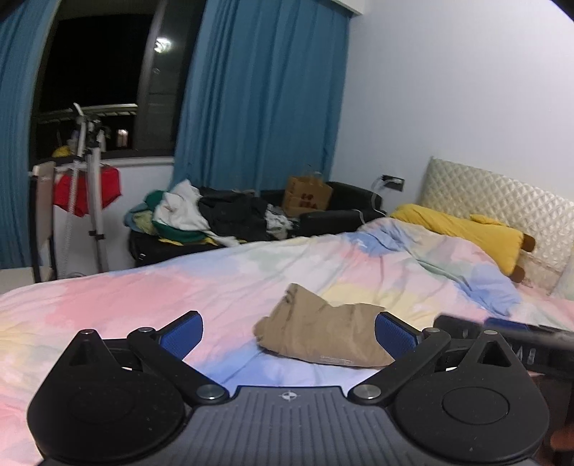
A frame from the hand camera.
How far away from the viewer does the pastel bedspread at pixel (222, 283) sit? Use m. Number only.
0.71

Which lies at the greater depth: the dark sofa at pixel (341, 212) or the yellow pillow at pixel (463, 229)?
dark sofa

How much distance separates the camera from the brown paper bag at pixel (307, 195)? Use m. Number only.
1.98

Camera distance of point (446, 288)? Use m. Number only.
0.82

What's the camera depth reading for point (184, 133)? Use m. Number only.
1.50

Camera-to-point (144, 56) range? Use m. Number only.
1.27

